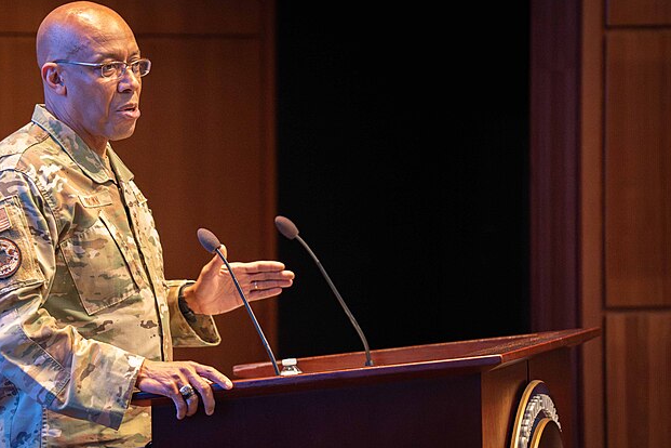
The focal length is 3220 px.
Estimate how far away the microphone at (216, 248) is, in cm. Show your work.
Edge pixels: (198, 228), (280, 373)
True span across the view ≈ 29.7 cm
Span in the image = √((280 − 198)² + (373 − 228)²) = 167 px
Distance from the camera = focal length × true span / span in the image = 3220 × 29.7 / 167 = 572.7 cm
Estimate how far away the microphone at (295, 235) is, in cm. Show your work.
Edge pixels: (278, 216), (372, 359)
True span across the view ≈ 31.4 cm
Span in the image = √((372 − 278)² + (359 − 216)²) = 171 px
Distance from the camera = focal length × true span / span in the image = 3220 × 31.4 / 171 = 591.3 cm
